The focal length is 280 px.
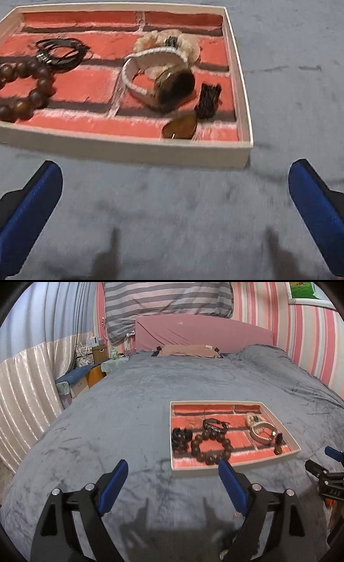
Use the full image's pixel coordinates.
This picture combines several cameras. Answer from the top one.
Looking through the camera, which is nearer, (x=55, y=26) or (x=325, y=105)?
(x=325, y=105)

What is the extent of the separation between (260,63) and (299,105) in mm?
80

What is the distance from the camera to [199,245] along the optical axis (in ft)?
0.620

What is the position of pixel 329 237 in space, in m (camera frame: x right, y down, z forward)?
(0.051, 0.035, 0.077)

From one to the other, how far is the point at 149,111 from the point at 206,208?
0.368ft

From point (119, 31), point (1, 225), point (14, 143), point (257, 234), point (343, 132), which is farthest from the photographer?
point (119, 31)

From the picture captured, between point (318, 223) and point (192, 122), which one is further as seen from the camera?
point (192, 122)

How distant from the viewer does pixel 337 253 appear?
71 millimetres

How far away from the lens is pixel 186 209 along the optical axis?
20.7 centimetres

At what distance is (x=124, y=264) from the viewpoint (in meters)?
0.177

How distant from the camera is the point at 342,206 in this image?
7.8cm

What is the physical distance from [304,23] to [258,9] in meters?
0.084

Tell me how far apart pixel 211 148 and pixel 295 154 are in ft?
0.305

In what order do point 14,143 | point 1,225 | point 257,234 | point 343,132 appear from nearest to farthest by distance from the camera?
point 1,225 → point 257,234 → point 14,143 → point 343,132

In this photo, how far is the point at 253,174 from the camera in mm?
227

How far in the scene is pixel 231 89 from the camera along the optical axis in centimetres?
28.8

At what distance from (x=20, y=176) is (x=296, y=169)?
211 millimetres

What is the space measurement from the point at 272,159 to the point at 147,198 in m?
0.113

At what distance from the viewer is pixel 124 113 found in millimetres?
266

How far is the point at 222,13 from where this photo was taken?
0.355 metres

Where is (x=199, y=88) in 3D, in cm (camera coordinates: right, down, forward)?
(2.9, -5.4, 29.0)

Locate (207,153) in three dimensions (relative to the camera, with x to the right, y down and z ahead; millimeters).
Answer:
(27, 10, 210)

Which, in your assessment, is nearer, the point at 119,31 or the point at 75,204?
the point at 75,204
